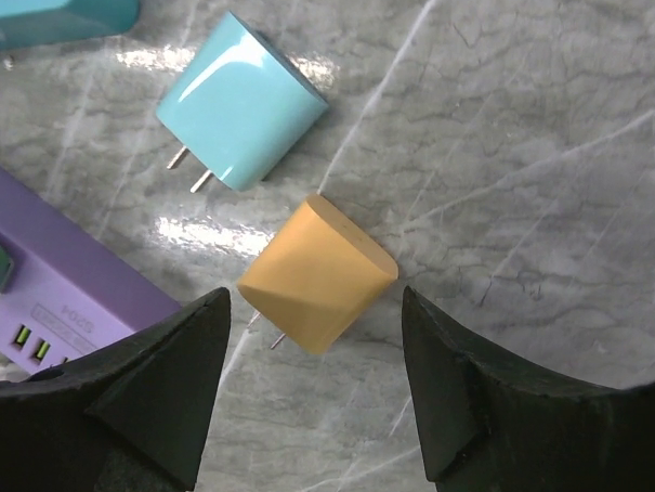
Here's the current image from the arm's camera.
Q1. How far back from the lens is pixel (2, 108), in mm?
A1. Approximately 180 millimetres.

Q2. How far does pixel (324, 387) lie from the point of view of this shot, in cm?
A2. Approximately 18.7 centimetres.

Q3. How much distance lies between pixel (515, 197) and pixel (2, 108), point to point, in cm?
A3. Approximately 21.3 centimetres.

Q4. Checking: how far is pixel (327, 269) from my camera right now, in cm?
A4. Approximately 14.4 centimetres.

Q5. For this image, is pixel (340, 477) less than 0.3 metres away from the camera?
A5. Yes.

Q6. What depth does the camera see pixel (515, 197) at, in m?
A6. Approximately 0.155 metres.

